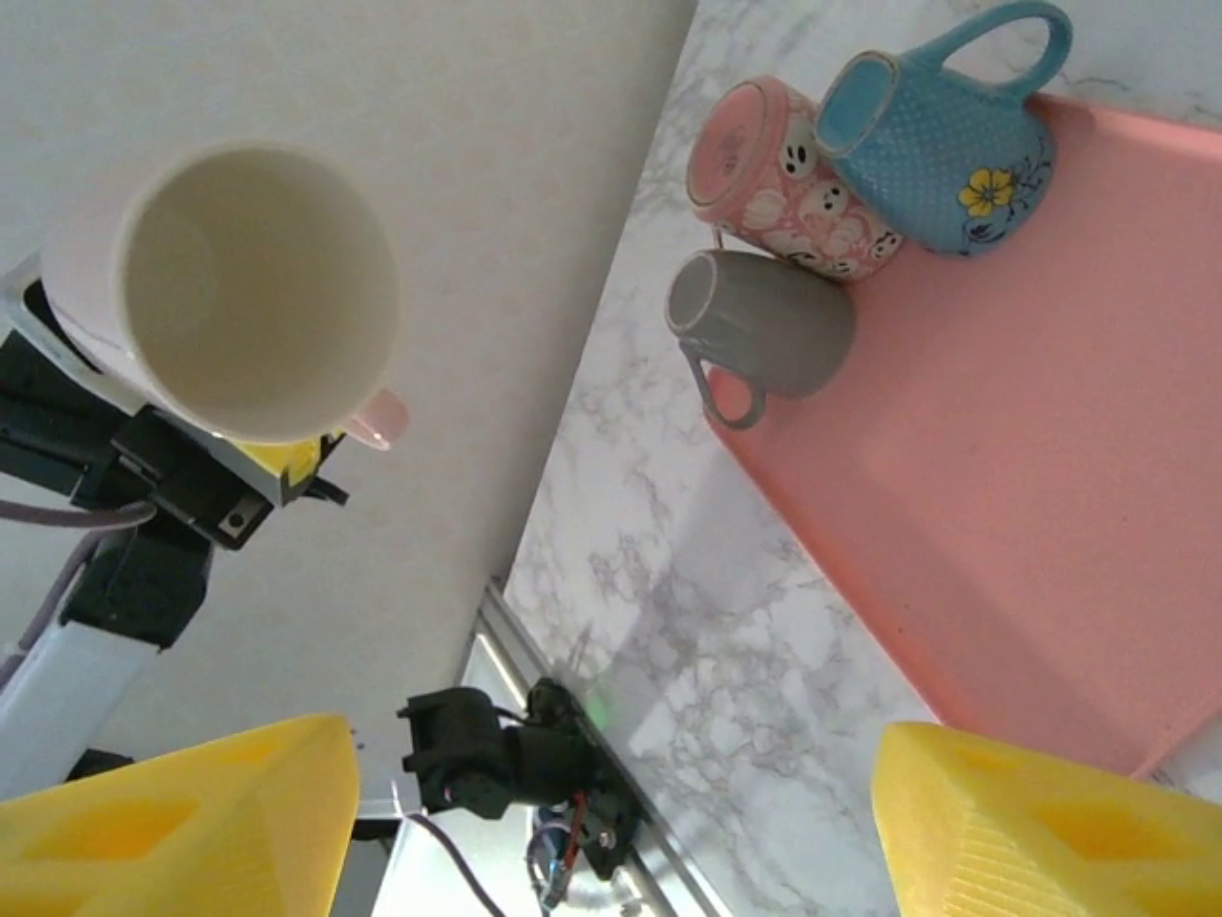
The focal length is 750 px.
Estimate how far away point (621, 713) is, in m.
0.607
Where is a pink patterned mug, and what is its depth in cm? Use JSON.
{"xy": [760, 186], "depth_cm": 41.0}
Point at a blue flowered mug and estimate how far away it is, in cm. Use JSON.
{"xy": [944, 151], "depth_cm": 35.6}
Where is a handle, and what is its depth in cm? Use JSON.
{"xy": [965, 33], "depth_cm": 35.4}
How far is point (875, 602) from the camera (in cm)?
41.3
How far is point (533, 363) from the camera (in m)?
0.862
